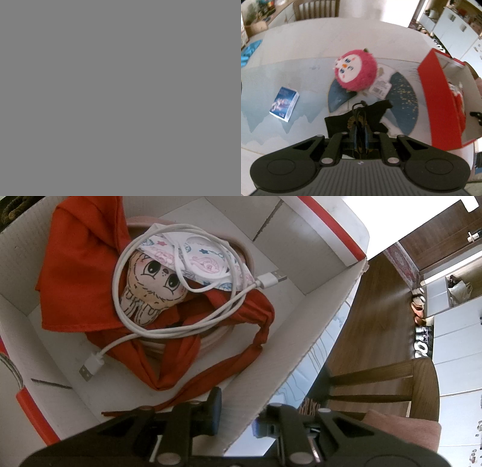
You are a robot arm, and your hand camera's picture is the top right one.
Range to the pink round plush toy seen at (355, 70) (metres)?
About 0.230 m
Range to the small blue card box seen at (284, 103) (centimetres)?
About 21.7 cm
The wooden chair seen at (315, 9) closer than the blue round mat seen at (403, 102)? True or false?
False
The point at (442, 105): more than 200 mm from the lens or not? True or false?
True
